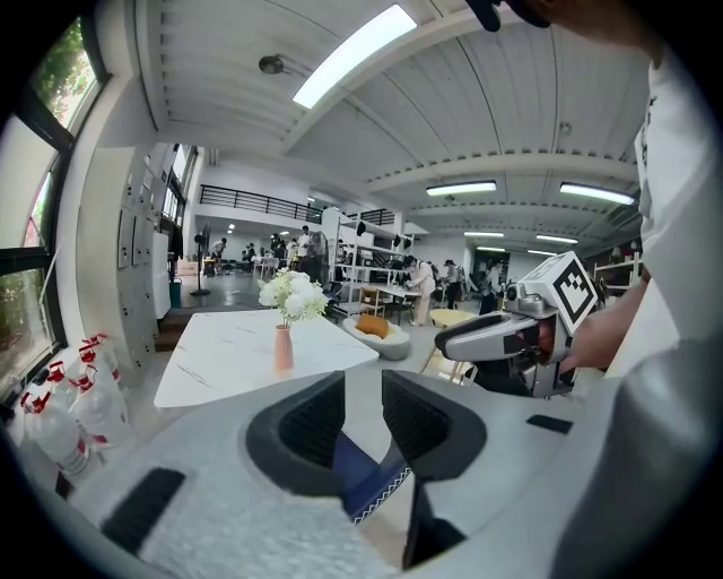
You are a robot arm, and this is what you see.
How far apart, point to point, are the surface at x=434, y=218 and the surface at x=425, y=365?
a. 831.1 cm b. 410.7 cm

b. 410.7 cm

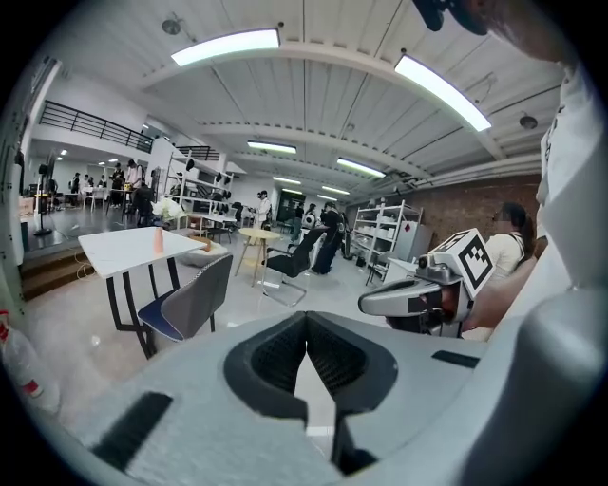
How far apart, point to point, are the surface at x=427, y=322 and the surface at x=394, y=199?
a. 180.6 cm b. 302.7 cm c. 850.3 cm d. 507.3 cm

d. 507.3 cm

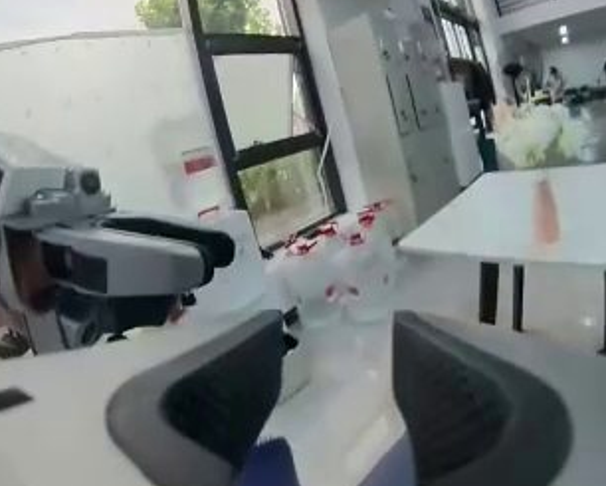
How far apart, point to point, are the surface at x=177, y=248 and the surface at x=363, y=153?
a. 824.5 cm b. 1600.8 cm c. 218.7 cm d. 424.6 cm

c. 218.7 cm

